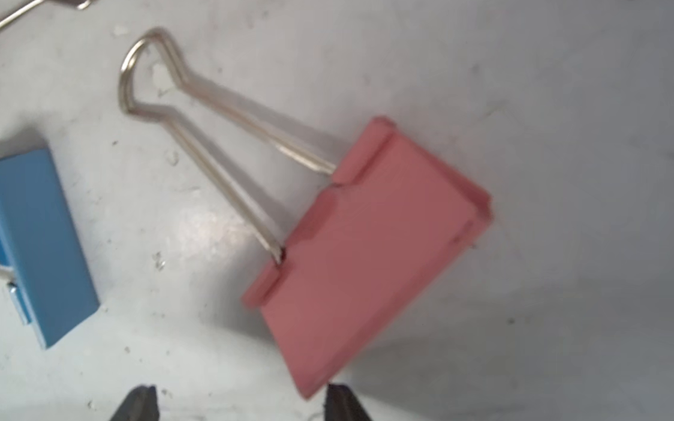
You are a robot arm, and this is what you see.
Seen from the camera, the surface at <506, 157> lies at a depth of 8.2 centimetres.
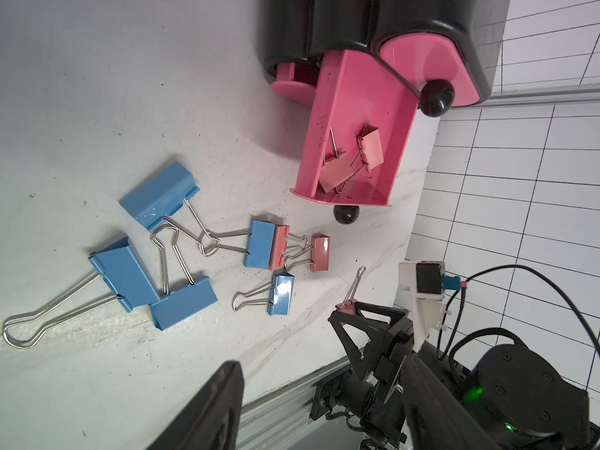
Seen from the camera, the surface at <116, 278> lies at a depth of 19.6 centimetres.
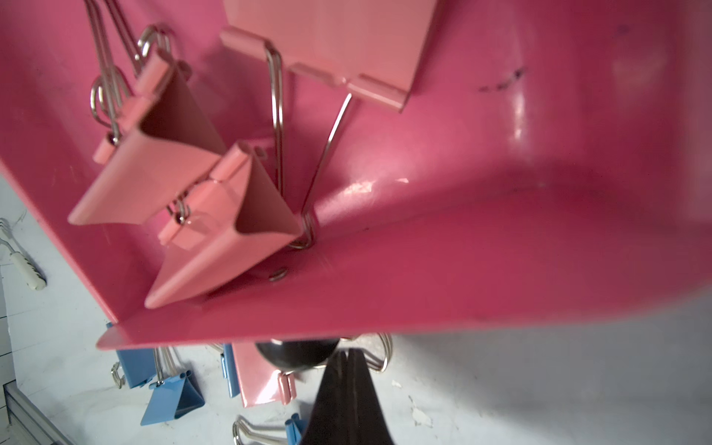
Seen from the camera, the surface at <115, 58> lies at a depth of 8.9 centimetres.
